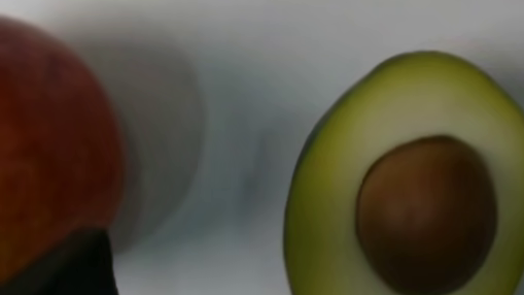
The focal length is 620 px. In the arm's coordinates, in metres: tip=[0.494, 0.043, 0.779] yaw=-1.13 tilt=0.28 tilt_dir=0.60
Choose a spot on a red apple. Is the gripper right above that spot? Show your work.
Red apple: pixel (60, 141)
Where the gripper would land: (352, 202)
Error right in the picture ≈ -0.065 m
Error up in the picture ≈ 0.017 m
Picture right, in the arm's axes = (cos(yaw), sin(yaw)) = (cos(-1.13), sin(-1.13)) = (0.427, -0.904)
Picture up, in the arm's axes = (-sin(yaw), cos(yaw)) = (0.904, 0.427)
Move = error right · picture right + error up · picture up = -0.065 · (0.427, -0.904) + 0.017 · (0.904, 0.427) = (-0.012, 0.066) m
Target = tip + move = (0.494, 0.043) + (-0.012, 0.066) = (0.482, 0.109) m
Distance to move = √((-0.012)² + 0.066²) = 0.067 m
Lined up (within 0.02 m)? 0.067 ≥ 0.02, so no
